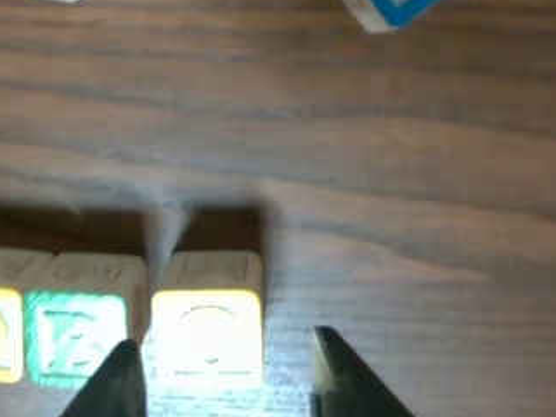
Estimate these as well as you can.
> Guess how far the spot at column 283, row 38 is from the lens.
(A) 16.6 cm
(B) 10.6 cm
(A)
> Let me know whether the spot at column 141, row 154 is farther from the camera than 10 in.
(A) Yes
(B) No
(B)
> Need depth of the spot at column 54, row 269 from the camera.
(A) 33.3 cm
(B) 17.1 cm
(B)
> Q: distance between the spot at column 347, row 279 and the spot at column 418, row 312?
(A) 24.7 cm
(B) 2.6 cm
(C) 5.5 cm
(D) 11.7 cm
(B)
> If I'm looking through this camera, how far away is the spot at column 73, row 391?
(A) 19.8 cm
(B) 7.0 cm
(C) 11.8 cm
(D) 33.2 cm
(A)
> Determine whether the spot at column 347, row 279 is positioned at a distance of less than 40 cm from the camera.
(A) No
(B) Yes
(B)
